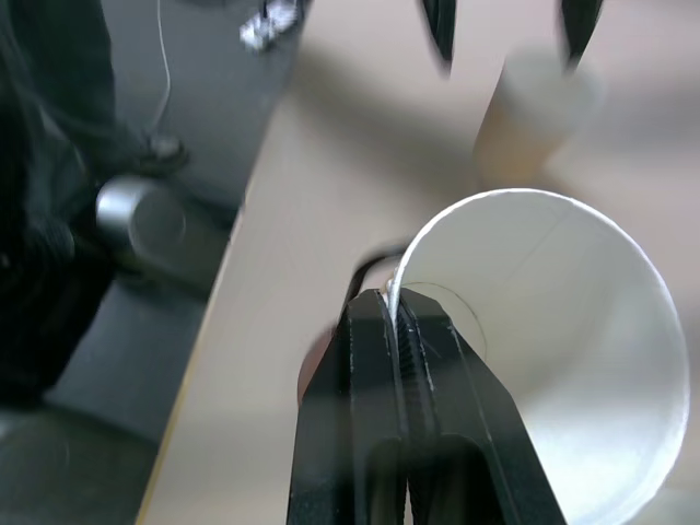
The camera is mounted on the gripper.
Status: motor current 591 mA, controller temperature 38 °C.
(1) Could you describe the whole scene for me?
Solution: A black gripper holds a white cup by its rim over a pale table, and a second cup with a tan lower part stands further back. Two dark pointed tips reach in from the top edge of the view. Beyond the table edge on the left is a grey floor with a thin cable, dark shapes and a crumpled whitish item.
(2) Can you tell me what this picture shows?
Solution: A black gripper pinches the rim of an empty white cup above a pale tabletop, with another cup blurred in the background.
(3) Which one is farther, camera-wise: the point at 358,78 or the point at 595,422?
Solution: point at 358,78
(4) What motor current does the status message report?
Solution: The motor current is reported as 591 mA.
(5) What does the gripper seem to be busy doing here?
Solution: It seems to be handling a white paper cup by its rim over a table.
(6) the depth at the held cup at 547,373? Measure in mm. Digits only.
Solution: 124
